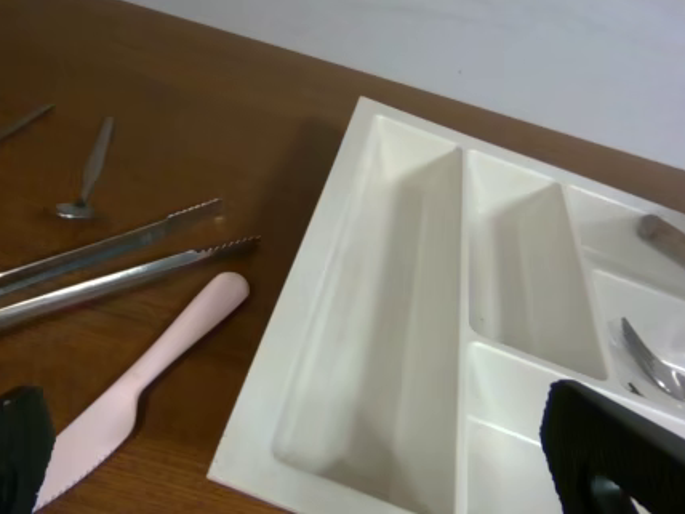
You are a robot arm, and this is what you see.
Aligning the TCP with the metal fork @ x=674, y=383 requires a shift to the right.
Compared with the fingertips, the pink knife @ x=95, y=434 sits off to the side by 0.088 metres to the left.
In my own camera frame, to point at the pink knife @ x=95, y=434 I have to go down.
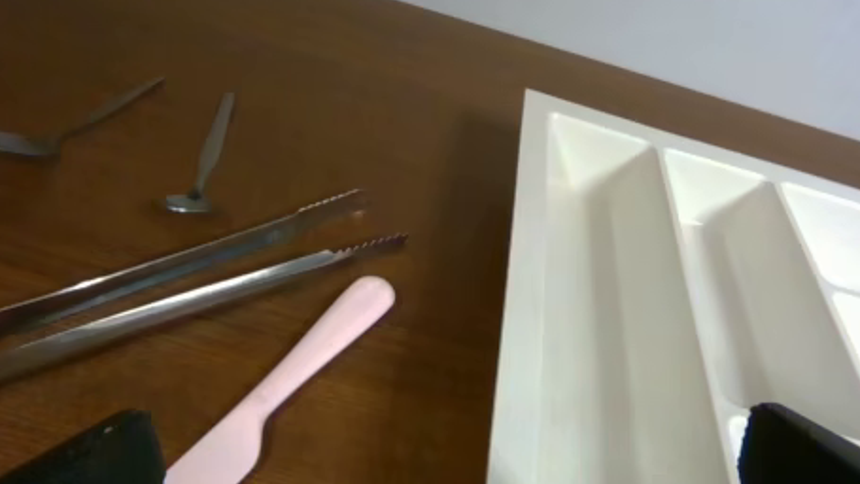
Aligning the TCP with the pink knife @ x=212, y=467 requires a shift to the left.
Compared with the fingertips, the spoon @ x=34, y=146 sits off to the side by 0.225 metres to the left.
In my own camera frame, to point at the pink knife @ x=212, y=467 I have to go down.
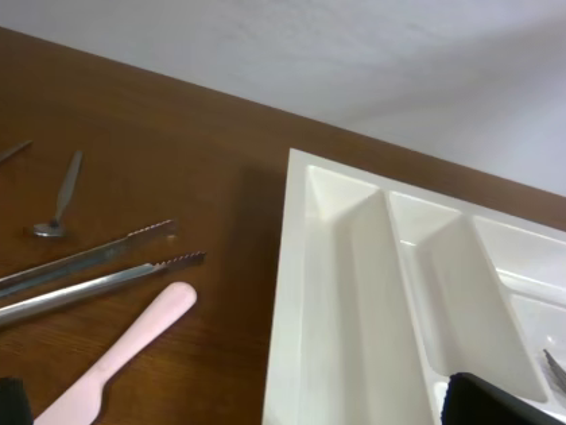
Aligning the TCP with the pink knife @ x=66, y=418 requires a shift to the left.
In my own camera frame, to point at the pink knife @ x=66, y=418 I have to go down.
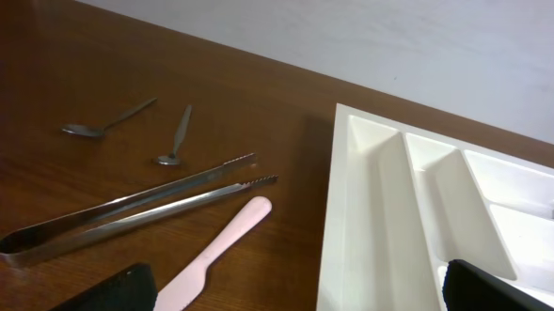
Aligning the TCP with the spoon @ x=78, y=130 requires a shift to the left.
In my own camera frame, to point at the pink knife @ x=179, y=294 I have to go down.
